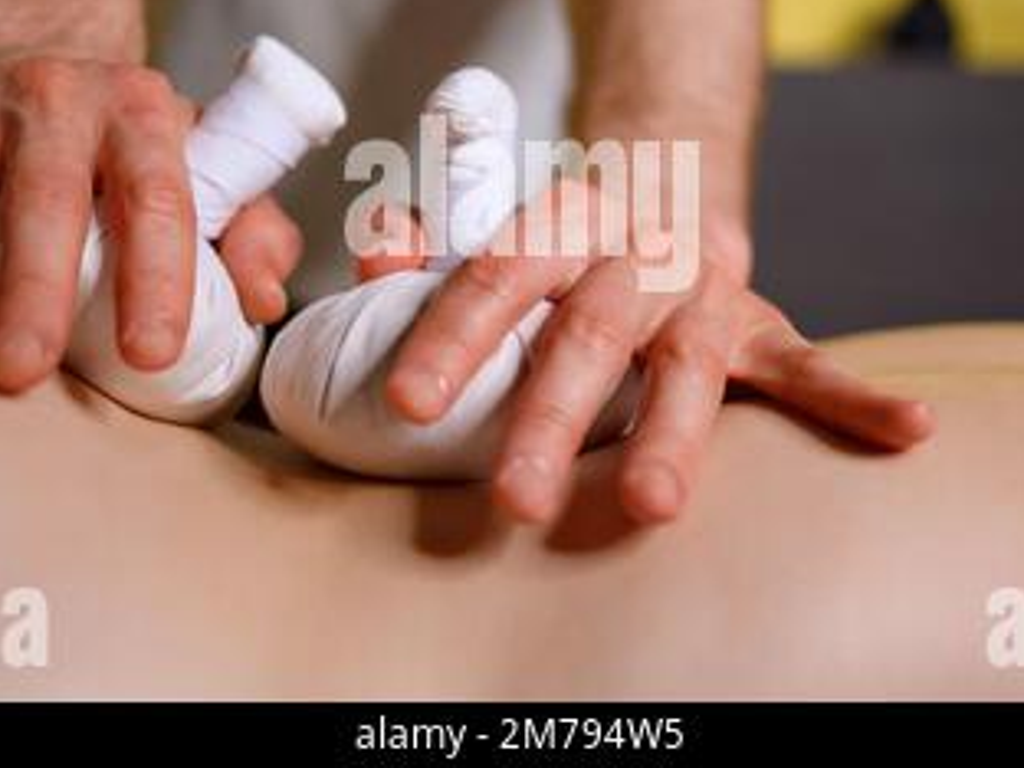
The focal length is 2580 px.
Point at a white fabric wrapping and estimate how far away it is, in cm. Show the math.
Pixel: (388, 306)
Opposite edges: (359, 470), (510, 90)
Apparent size = sqrt((510 - 359)**2 + (470 - 90)**2) = 409 px
True size ~ 13.5 cm
Distance from the camera = focal length * true size / apparent size = 2580 * 13.5 / 409 = 85.2 cm
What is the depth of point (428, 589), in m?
0.81
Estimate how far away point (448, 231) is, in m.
0.92
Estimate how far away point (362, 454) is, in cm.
84.8
